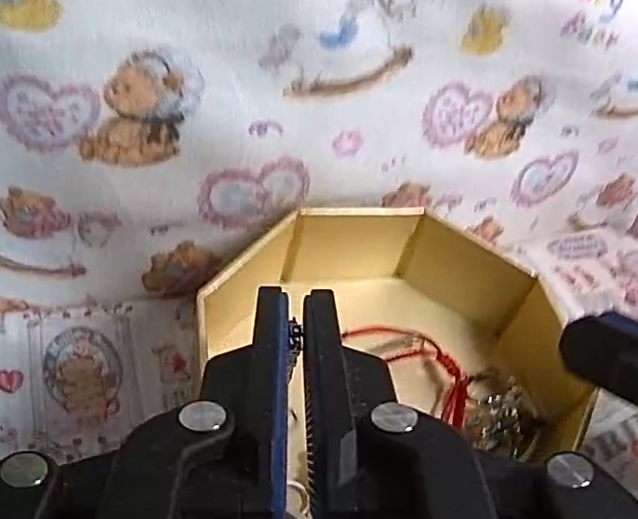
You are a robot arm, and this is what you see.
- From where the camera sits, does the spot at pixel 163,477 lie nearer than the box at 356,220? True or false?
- True
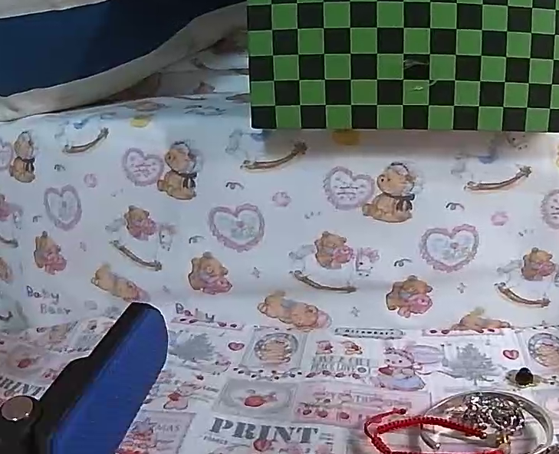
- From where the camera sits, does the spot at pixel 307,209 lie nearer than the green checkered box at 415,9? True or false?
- False
